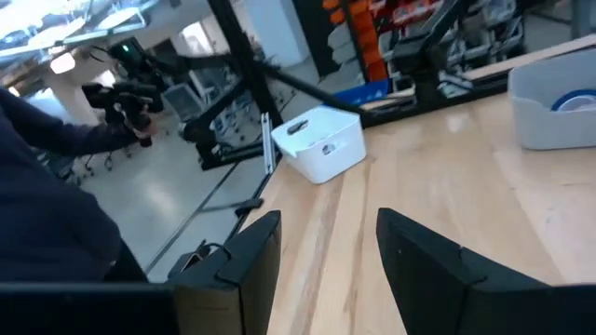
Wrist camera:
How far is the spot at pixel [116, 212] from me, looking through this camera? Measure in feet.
11.2
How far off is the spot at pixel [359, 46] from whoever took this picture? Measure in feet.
8.3
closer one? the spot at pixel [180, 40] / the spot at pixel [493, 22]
spot at pixel [493, 22]
